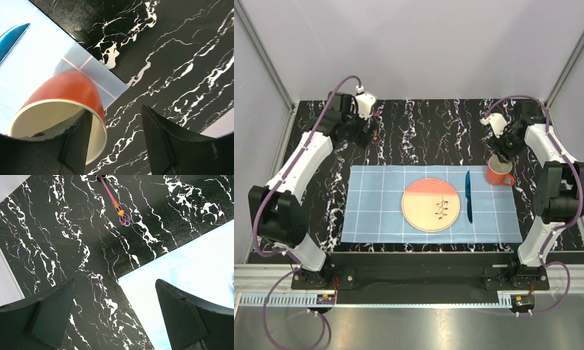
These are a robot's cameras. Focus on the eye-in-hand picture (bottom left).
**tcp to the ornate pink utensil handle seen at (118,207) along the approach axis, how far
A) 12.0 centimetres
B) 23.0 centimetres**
B

